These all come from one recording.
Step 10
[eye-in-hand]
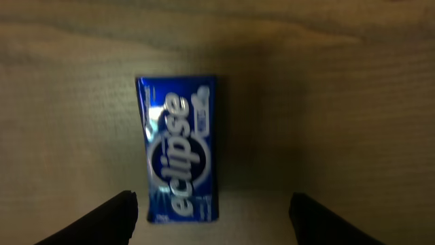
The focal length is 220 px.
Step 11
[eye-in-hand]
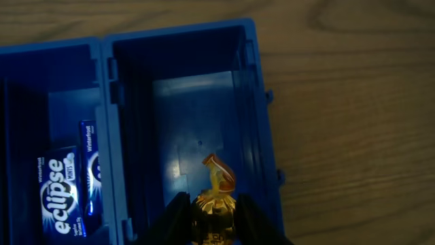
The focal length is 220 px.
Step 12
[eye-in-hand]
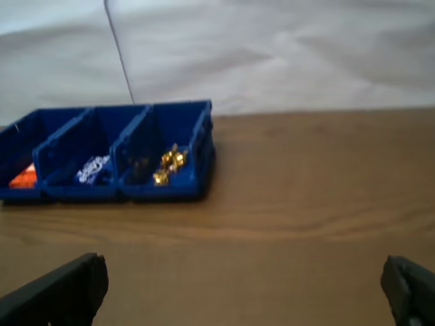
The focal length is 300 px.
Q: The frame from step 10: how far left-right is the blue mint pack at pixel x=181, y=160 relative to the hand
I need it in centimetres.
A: 1.7 cm left
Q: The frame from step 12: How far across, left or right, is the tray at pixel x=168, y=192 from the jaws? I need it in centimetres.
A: 10.1 cm left
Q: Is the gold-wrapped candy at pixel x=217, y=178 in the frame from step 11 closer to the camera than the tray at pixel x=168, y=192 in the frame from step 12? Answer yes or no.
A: Yes
